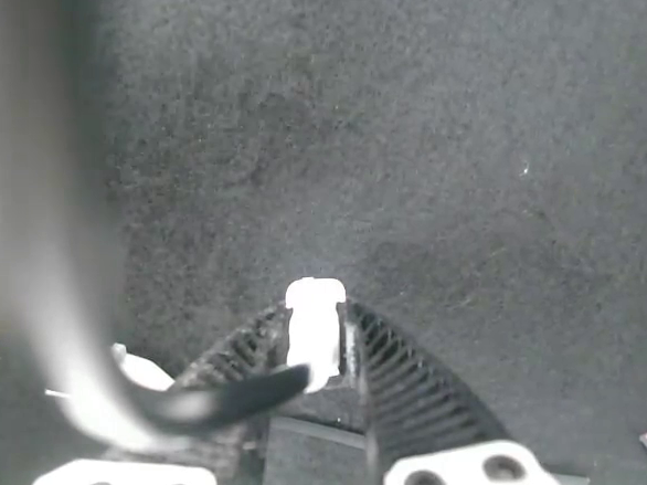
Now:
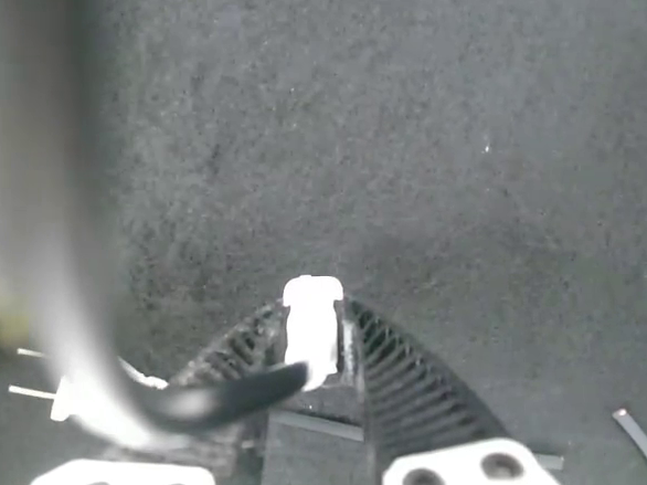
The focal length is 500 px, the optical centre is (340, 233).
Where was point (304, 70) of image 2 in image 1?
[349, 88]
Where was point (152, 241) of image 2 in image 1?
[192, 250]
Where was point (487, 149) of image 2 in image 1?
[526, 172]
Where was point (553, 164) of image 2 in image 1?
[591, 187]
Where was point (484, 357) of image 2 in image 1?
[514, 376]
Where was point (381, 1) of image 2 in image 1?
[428, 24]
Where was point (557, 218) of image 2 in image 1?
[592, 241]
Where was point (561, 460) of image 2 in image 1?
[587, 481]
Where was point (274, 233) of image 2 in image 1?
[312, 247]
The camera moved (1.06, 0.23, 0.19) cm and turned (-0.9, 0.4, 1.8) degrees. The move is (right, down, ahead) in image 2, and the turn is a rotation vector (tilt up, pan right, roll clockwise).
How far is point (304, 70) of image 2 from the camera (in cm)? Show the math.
Same point in image 1: (349, 88)
Lens distortion: small
Without the rotation = (349, 88) rotated by (0.9, -0.4, -1.8) degrees = (341, 79)
Disparity in x = 341 − 304 = 37 px
Pixels from centre = 341 − 340 = 1 px
Depth = (focal length × move right − pixels from centre × move ahead) ÷ disparity = (500 × 1.06 − 1 × 0.19) ÷ 37 = (530 − 0.19) ÷ 37 = 529.81 ÷ 37 = 14.3 cm
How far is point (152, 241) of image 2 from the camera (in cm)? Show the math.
Same point in image 1: (192, 250)
Lens distortion: small
Without the rotation = (192, 250) rotated by (0.9, -0.4, -1.8) degrees = (189, 247)
Disparity in x = 189 − 152 = 37 px
Pixels from centre = 189 − 340 = -151 px
Depth = (focal length × move right − pixels from centre × move ahead) ÷ disparity = (500 × 1.06 − (-151) × 0.19) ÷ 37 = (530 − (-28.69)) ÷ 37 = 558.69 ÷ 37 = 15.1 cm
